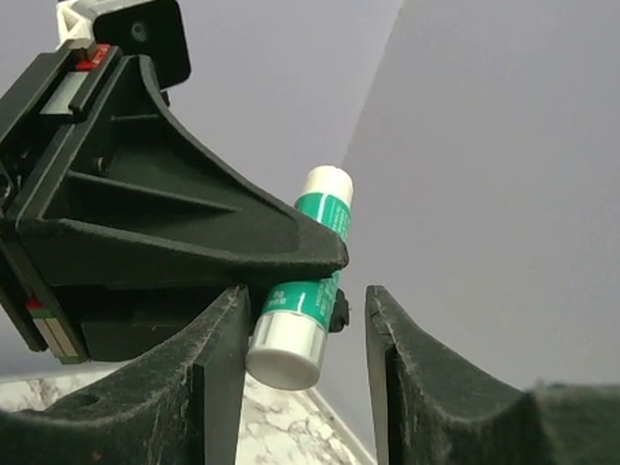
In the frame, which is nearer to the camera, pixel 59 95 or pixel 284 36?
pixel 59 95

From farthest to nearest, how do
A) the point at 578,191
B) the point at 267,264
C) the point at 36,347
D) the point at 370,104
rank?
the point at 370,104 → the point at 578,191 → the point at 36,347 → the point at 267,264

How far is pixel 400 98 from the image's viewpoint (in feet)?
2.458

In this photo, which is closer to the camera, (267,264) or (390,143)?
(267,264)

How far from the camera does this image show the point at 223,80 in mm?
662

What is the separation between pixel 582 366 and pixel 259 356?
1.719 feet

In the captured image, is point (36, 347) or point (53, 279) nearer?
point (53, 279)

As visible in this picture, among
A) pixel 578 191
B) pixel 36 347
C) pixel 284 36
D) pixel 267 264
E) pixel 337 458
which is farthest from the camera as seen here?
pixel 337 458

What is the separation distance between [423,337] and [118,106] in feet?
0.454

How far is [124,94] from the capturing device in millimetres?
192

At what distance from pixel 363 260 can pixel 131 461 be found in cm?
74.7

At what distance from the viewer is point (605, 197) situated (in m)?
0.535

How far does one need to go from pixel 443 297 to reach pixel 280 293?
22.66 inches

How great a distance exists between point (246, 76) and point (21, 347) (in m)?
0.446

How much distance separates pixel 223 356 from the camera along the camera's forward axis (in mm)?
108

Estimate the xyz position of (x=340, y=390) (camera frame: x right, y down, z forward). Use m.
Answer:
(0.048, 0.243, 0.818)

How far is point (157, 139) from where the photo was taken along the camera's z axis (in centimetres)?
18.2

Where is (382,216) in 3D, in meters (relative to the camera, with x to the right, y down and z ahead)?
(0.106, -0.023, 0.774)

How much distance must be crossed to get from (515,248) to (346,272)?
28.7 cm

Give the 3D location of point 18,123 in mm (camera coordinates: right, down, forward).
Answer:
(-83, -31, 154)

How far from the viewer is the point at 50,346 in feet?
0.554

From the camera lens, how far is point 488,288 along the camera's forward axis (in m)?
0.638

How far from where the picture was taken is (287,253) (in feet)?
0.480
